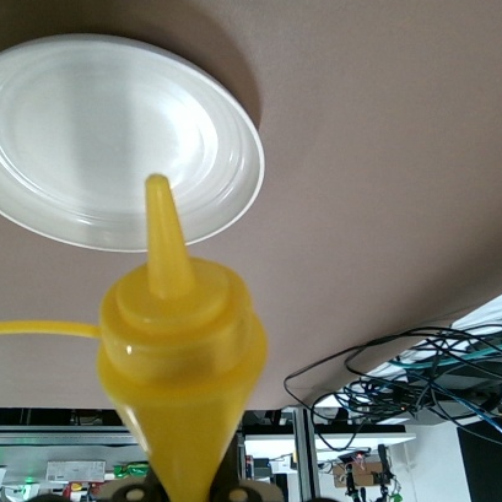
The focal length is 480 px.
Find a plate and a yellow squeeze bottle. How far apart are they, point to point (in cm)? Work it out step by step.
Plate: at (59, 127), depth ≈ 30.2 cm
Yellow squeeze bottle: at (182, 352), depth ≈ 11.1 cm
Gap in the image plane ≈ 15.4 cm
Depth gap = 30.2 - 11.1 = 19.1 cm
Straight-line distance = sqrt(gap in the image plane^2 + depth gap^2) = sqrt(15.4^2 + 19.1^2) = 24.5 cm
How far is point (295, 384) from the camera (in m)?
0.948
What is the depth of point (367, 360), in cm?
81.6
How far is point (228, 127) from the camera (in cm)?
29.8
